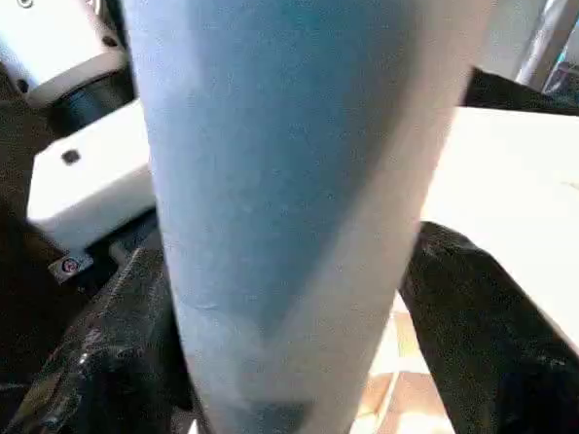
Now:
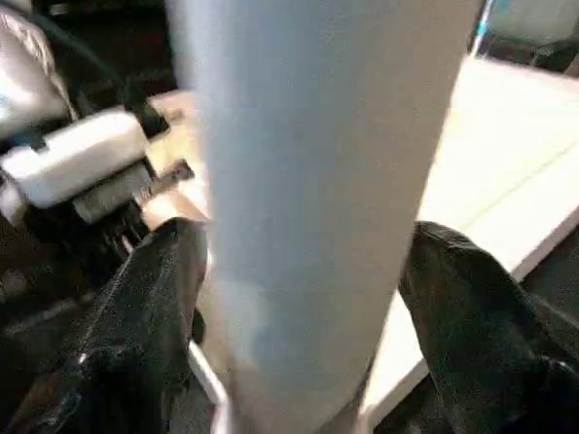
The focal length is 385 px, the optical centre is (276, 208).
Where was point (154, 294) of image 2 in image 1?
on the gripper
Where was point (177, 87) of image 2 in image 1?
hidden
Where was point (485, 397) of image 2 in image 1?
on the gripper
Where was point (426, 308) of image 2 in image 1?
on the gripper
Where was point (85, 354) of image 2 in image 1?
on the gripper
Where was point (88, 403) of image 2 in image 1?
on the gripper
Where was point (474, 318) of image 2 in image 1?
on the gripper
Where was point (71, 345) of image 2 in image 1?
on the gripper
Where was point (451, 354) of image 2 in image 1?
on the gripper
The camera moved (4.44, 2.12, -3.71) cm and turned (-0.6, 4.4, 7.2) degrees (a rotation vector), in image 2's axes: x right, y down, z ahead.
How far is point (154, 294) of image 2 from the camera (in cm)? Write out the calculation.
Same point in image 1: it moves with the camera, so can't triangulate
Depth by eye ≈ 6.3 cm
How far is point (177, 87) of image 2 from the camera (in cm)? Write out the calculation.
Same point in image 1: hidden, so can't triangulate
Depth by eye ≈ 53.4 cm
